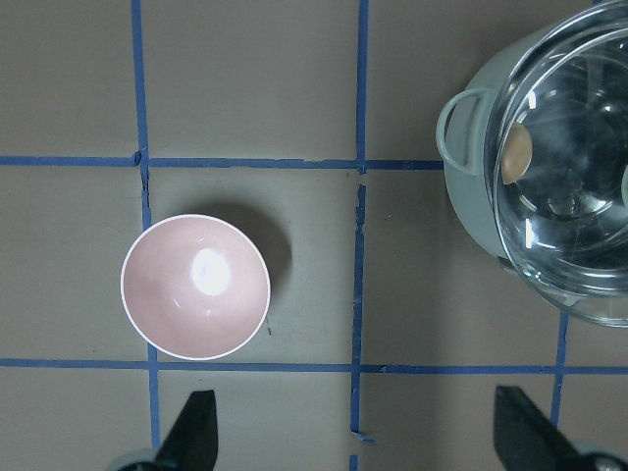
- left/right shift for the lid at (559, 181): 23.6 cm right
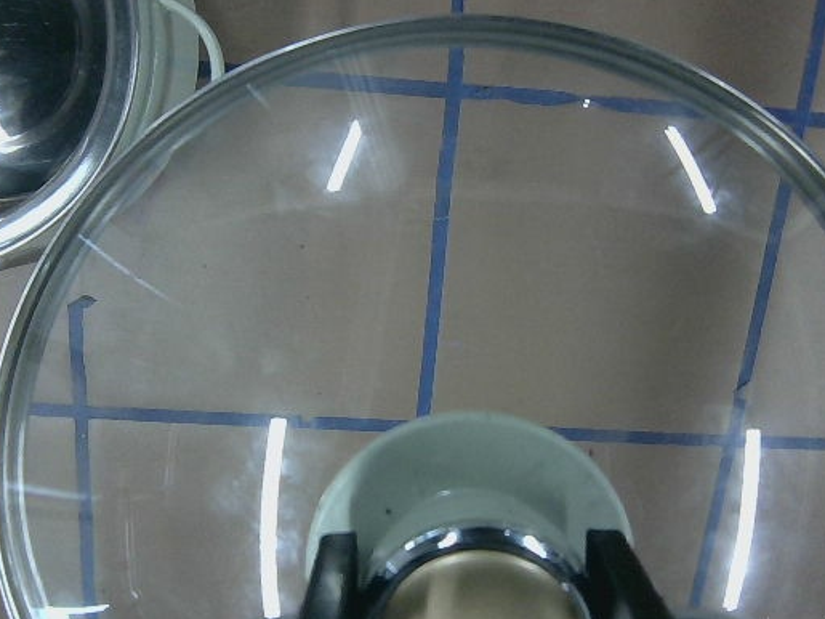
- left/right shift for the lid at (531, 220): 6.5 cm right
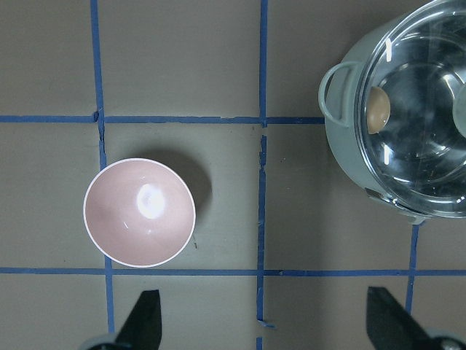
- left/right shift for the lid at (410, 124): 22.7 cm right
